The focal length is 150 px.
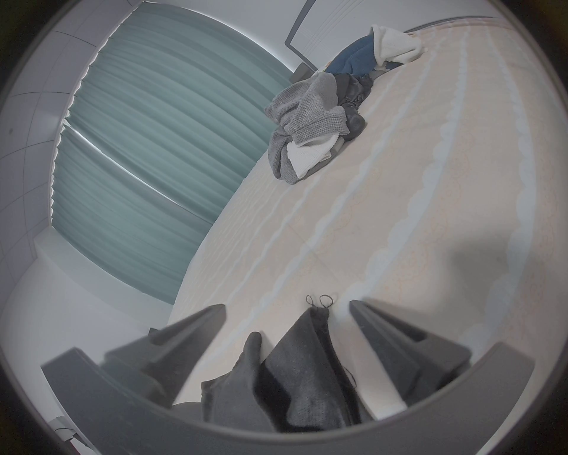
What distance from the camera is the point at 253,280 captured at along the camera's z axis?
0.715 feet

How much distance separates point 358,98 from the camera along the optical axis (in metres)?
0.246

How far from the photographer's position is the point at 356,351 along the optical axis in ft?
0.246

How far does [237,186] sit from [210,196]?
0.957 feet

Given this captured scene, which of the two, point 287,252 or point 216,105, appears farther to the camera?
point 216,105

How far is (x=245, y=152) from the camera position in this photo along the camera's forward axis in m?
1.338

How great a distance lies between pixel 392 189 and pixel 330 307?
4.39 inches

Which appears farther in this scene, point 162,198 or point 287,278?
point 162,198

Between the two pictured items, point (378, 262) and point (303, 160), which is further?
point (303, 160)

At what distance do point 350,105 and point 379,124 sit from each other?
0.133 meters

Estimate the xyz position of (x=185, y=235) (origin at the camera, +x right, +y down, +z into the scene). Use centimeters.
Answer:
(-111.3, 8.7, 155.5)

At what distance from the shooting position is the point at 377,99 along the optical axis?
20.3 cm

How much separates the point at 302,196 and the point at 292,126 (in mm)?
110

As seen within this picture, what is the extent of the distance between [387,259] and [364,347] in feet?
0.198

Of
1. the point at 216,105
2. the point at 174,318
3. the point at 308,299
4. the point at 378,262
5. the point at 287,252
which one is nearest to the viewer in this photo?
the point at 378,262

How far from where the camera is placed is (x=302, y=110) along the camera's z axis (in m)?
0.195

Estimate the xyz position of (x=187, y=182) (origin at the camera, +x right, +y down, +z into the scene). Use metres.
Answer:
(-0.944, -0.441, 1.315)

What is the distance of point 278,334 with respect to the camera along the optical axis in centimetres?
13.0

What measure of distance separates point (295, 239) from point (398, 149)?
156mm

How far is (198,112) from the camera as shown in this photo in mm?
1058

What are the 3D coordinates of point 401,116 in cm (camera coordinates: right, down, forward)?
(15.0, -14.1, 13.9)

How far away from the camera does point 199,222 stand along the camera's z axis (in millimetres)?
1530

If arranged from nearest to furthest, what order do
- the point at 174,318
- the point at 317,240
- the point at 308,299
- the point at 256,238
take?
the point at 308,299, the point at 317,240, the point at 256,238, the point at 174,318
